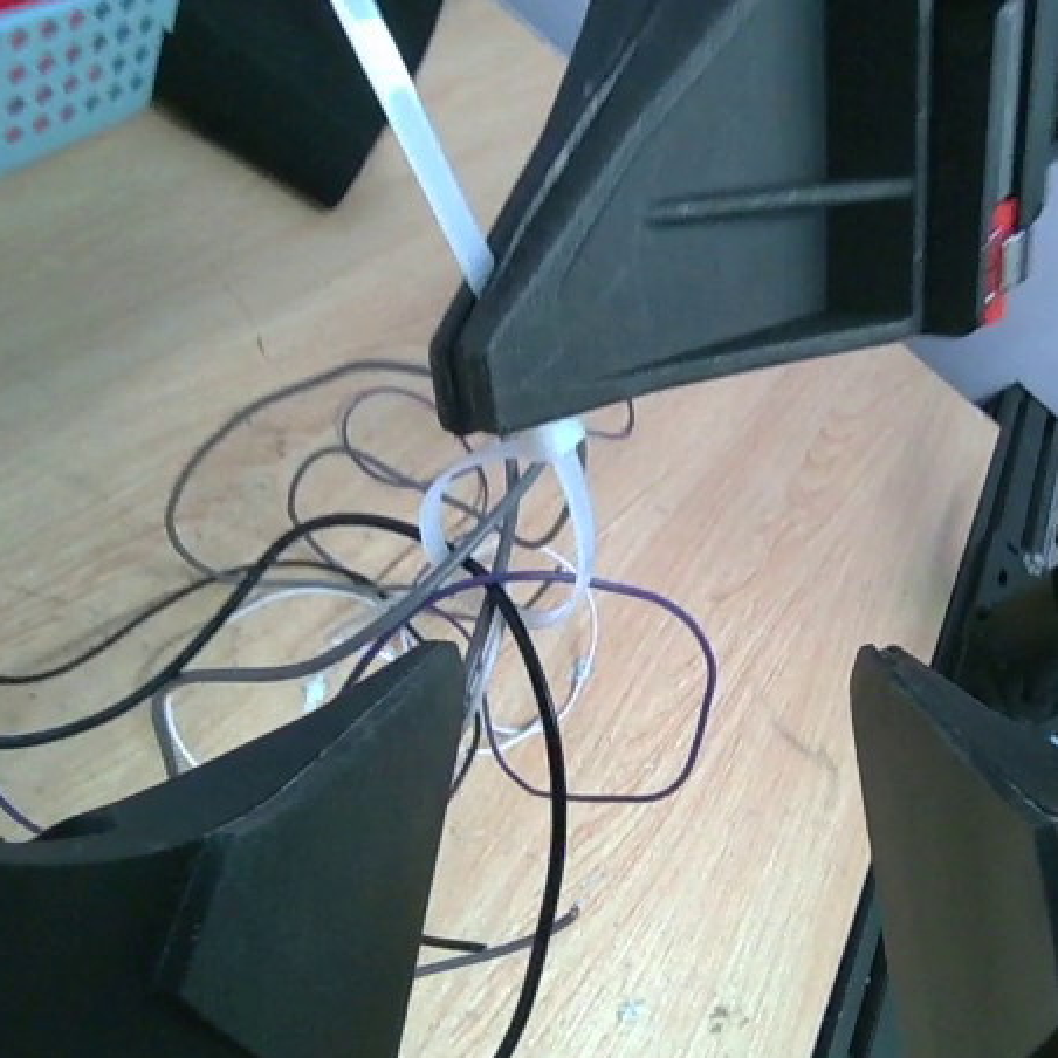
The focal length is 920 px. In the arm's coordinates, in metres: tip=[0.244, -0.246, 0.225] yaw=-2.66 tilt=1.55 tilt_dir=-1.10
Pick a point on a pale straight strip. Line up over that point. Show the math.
Pale straight strip: pixel (399, 83)
Spot straight below the gripper: (334, 983)
Error right in the image ≈ -0.057 m (measured parallel to the ground, though from here the point appears right of the landing spot)
Error up in the image ≈ 0.032 m
Image right, in the arm's axes = (cos(yaw), sin(yaw)) = (cos(-2.66), sin(-2.66)) = (-0.886, -0.463)
Image up, in the arm's axes = (-sin(yaw), cos(yaw)) = (0.463, -0.886)
Move = error right · image right + error up · image up = -0.057 · (-0.886, -0.463) + 0.032 · (0.463, -0.886) = (0.065, -0.002) m
Target = tip + move = (0.244, -0.246) + (0.065, -0.002) = (0.309, -0.248) m
Distance to move = √(0.065² + (-0.002)²) = 0.065 m
Lined up already (within 0.02 m)? 0.065 ≥ 0.02, so no
